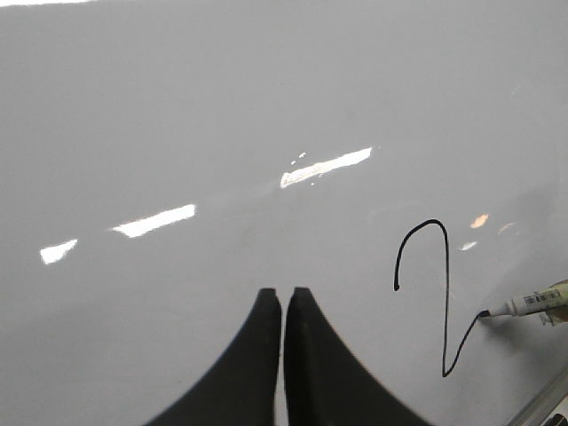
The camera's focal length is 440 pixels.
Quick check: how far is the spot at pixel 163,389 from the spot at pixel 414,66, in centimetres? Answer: 26.6 cm or so.
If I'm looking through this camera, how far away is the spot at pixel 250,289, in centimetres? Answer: 24.0 cm from the camera.
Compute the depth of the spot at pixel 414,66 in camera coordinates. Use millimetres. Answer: 322 mm from the camera.
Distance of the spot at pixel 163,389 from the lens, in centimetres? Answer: 21.3 cm from the camera.
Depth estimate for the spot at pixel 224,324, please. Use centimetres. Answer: Its depth is about 23.1 cm.
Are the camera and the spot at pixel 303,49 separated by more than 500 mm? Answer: No.
